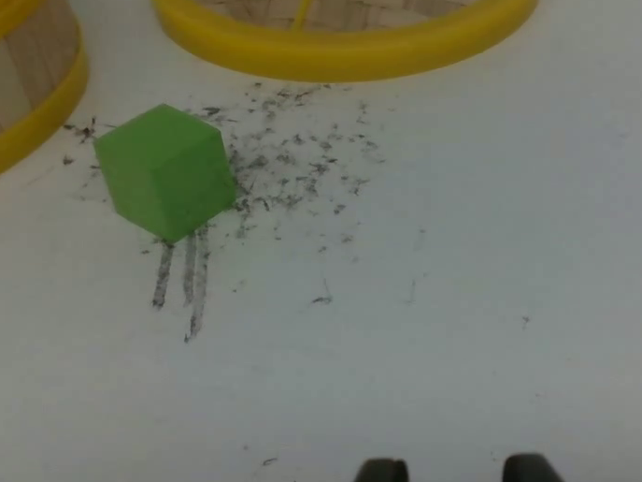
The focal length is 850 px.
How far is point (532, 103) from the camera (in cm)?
38.8
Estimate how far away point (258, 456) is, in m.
0.25
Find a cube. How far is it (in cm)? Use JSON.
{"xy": [162, 155], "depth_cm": 30.6}
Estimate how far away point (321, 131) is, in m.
0.38
